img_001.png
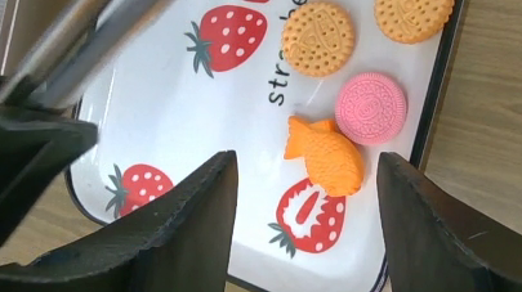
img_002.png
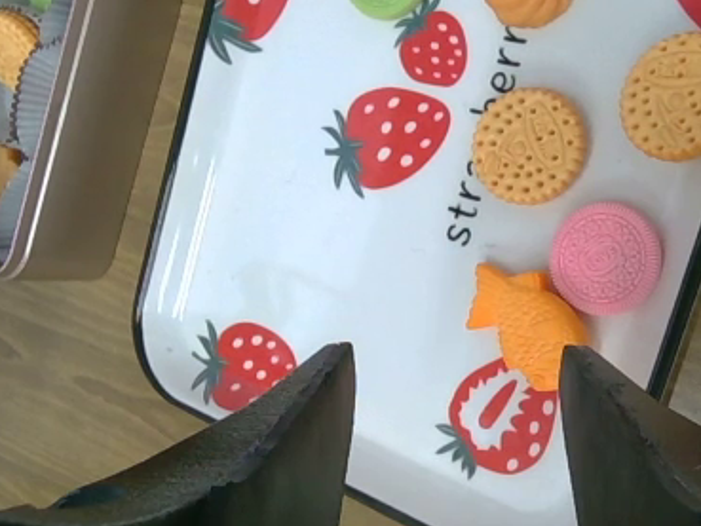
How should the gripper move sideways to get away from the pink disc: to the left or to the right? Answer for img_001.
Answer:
Left.
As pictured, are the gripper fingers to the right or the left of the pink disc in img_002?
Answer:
Left.
